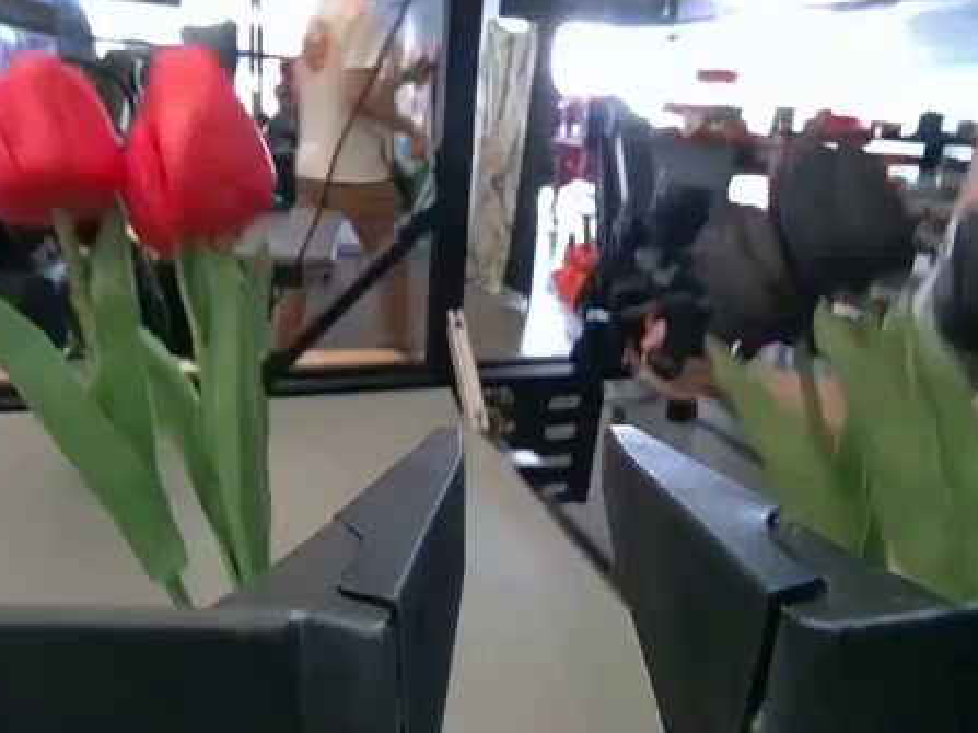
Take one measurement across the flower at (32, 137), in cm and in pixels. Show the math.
True size ≈ 4.1 cm
Edges: (7, 66), (57, 207)
Size in the image = √((57 - 7)² + (207 - 66)²) = 150 px
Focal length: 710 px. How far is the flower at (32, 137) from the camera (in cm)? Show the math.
Depth = focal length · true size / size in the image = 710 · 4.1 / 150 = 19.4 cm
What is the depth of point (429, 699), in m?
0.074
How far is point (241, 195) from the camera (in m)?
0.183
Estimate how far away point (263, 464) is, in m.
0.197
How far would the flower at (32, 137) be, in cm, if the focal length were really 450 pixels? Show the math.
Depth = focal length · true size / size in the image = 450 · 4.1 / 150 = 12.3 cm
